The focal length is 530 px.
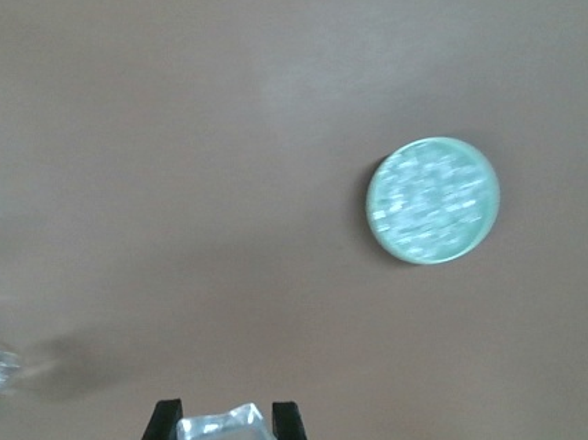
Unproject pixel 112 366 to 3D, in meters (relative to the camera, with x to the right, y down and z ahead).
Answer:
(-0.224, 0.180, 0.637)

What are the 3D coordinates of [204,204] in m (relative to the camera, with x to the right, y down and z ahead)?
(-0.105, -0.018, 0.616)

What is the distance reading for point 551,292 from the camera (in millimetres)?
651

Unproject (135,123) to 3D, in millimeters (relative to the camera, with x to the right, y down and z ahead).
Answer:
(-181, -110, 600)

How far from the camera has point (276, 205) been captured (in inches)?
24.43

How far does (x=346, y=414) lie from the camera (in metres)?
0.660

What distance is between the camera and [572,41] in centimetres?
61.3

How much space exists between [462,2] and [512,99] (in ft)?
0.402

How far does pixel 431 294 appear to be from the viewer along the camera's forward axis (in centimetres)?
64.4

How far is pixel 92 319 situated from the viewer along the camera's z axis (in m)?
0.628

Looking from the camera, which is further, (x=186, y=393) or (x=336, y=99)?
(x=186, y=393)

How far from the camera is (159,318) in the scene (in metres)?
0.632

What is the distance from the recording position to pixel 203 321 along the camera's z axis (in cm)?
63.5

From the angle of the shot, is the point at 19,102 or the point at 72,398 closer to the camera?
the point at 19,102

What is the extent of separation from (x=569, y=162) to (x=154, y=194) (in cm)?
48.0

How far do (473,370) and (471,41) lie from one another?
0.387 meters

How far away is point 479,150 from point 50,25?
0.504 m

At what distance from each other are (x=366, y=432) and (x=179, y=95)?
1.535 feet

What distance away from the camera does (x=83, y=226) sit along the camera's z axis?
2.008ft

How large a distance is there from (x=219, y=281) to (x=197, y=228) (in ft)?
0.222
